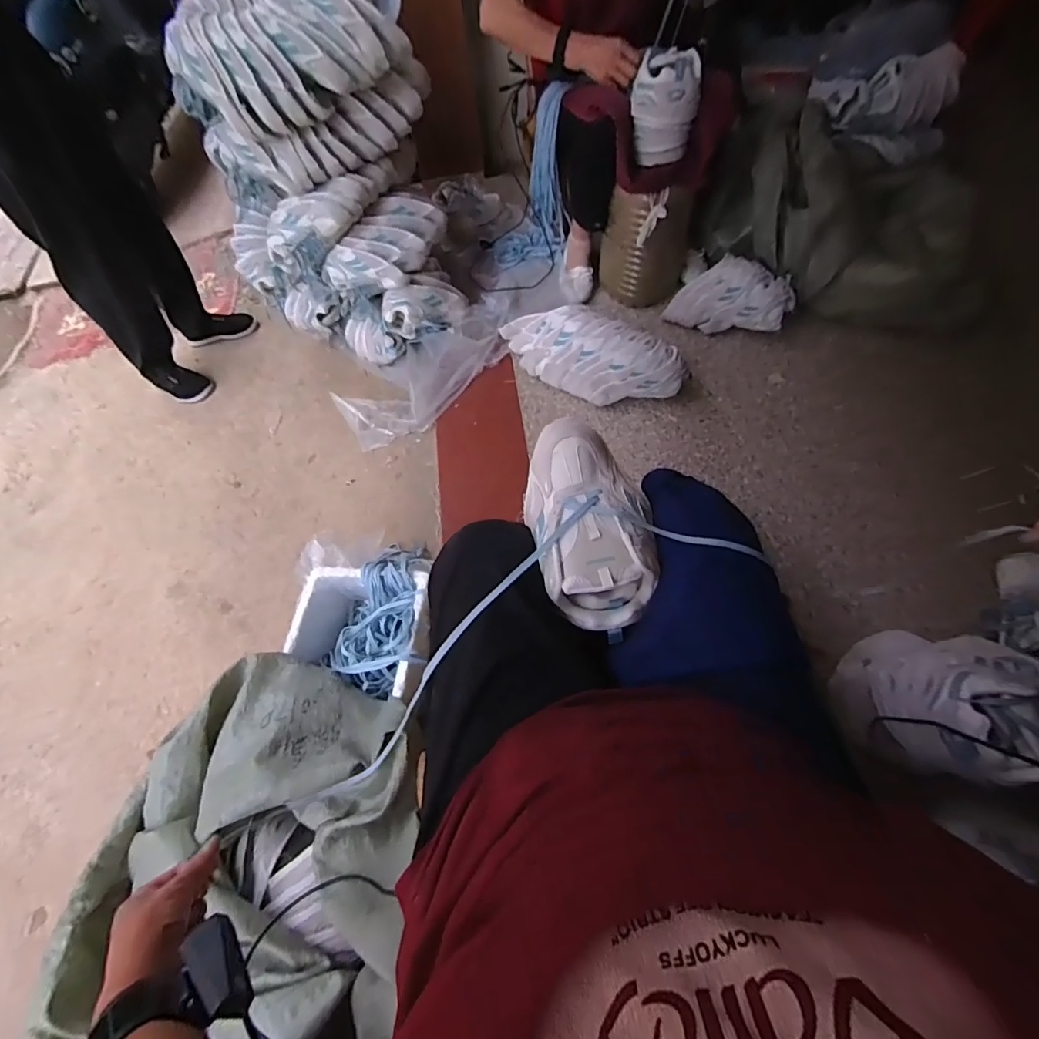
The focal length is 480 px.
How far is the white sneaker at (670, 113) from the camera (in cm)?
96.8
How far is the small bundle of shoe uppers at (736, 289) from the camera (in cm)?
119.7
